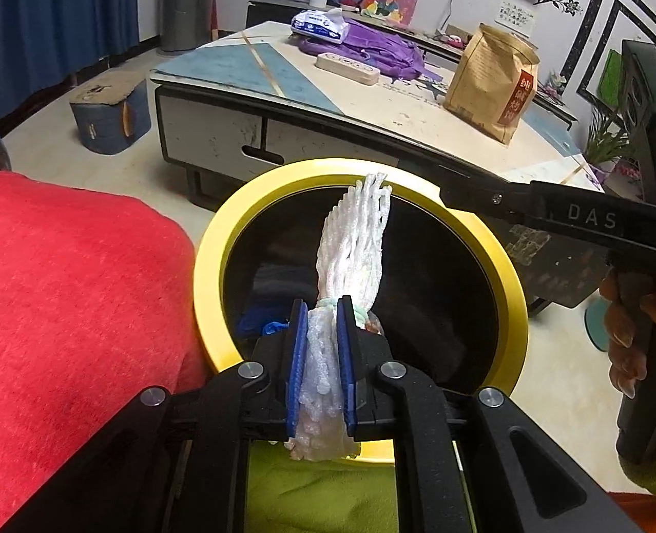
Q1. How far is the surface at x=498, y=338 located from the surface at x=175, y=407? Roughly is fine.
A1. Around 25 centimeters.

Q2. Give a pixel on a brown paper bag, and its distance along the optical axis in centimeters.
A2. x=495, y=78, 53 centimeters

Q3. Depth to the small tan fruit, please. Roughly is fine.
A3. The camera can't see the small tan fruit from here.

